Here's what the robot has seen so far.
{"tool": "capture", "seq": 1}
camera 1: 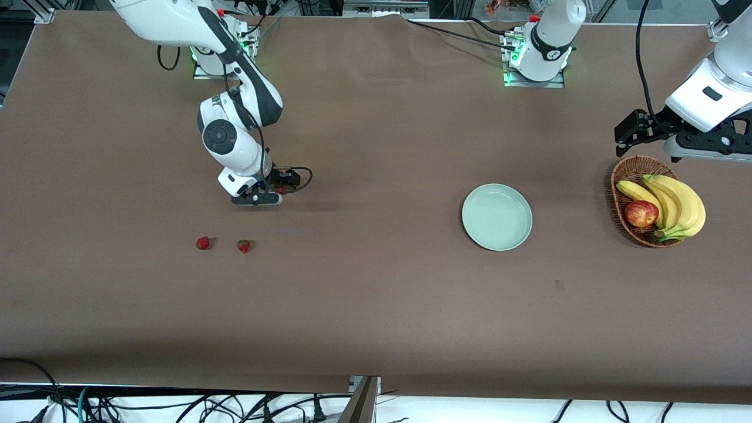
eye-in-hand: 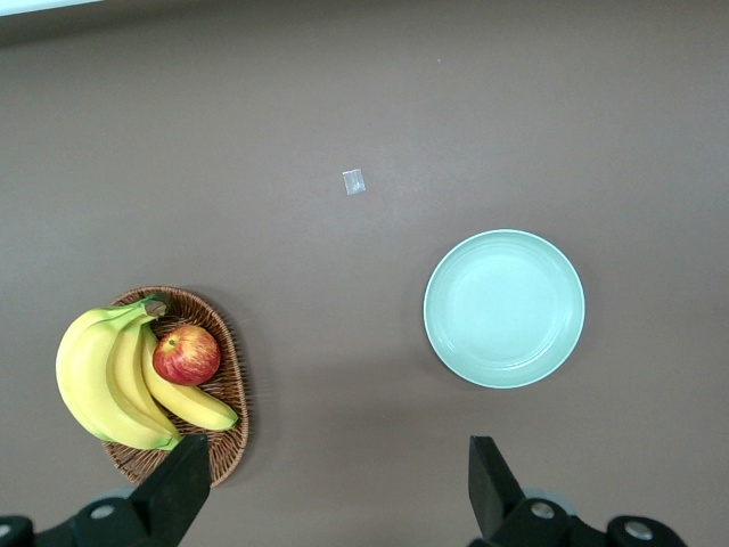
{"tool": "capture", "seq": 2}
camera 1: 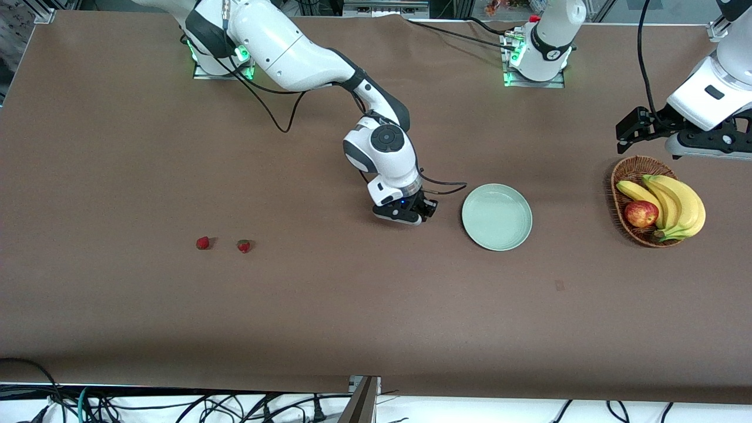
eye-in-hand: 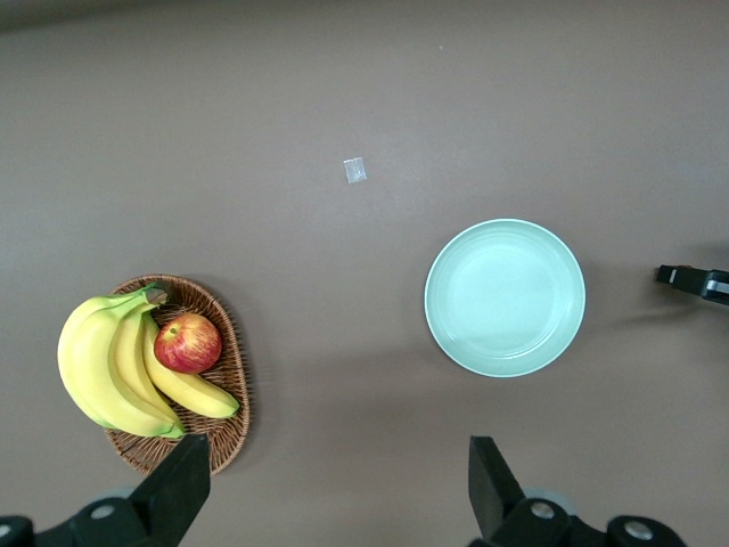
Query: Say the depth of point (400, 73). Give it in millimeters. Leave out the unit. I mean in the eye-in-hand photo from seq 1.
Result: 561
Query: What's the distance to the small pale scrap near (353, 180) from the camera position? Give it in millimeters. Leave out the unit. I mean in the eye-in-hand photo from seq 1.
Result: 571
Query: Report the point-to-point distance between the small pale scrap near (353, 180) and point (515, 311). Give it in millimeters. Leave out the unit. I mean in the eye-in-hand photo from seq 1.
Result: 267
